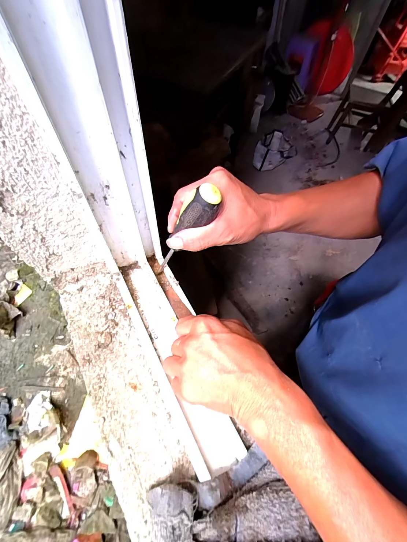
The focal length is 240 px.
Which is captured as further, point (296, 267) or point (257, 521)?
point (296, 267)

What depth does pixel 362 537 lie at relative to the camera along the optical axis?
6.36 inches

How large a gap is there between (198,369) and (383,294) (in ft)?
0.642

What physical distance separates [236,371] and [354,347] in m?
0.160

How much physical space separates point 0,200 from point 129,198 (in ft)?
0.415

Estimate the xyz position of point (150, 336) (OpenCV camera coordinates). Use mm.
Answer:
(-74, 92, 336)

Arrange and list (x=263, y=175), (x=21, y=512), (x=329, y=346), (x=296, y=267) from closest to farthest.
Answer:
(x=329, y=346) → (x=21, y=512) → (x=296, y=267) → (x=263, y=175)

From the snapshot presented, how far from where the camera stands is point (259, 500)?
8.34 inches

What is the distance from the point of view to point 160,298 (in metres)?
0.352

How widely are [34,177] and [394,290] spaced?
14.25 inches

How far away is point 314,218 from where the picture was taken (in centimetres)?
31.0

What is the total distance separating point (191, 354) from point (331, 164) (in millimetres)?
2732

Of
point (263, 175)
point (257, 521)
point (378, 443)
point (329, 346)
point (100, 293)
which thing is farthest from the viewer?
point (263, 175)

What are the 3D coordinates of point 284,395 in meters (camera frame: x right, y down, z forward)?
(0.070, 0.107, 0.207)

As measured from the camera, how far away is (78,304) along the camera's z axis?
0.362 metres

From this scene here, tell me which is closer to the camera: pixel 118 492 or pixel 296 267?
pixel 118 492

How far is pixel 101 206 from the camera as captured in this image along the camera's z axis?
0.283m

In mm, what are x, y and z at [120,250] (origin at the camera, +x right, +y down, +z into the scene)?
(-124, -31, 359)

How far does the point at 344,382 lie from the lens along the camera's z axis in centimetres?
28.1

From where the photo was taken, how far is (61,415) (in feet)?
3.415

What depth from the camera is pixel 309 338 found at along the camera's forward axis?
0.408m

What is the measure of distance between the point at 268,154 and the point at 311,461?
7.697 feet

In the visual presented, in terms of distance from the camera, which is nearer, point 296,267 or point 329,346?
point 329,346
